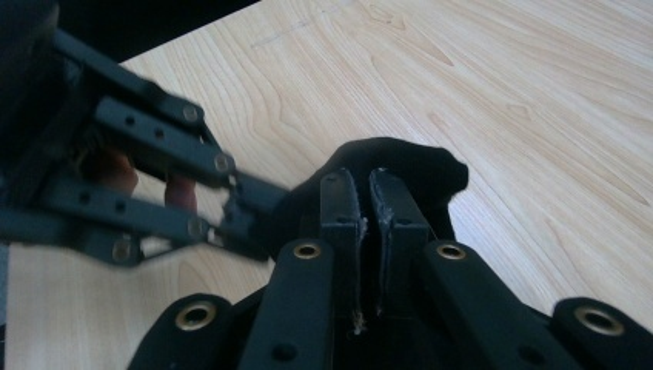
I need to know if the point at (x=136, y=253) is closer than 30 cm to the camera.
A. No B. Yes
B
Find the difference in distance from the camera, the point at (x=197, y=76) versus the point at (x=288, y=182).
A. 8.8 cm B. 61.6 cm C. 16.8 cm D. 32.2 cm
A
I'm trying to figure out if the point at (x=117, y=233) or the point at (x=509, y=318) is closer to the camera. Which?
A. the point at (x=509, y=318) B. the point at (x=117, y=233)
A
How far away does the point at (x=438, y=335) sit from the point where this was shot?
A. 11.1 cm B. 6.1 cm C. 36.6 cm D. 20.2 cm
B
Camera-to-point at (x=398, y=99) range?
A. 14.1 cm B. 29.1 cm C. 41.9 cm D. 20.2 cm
B
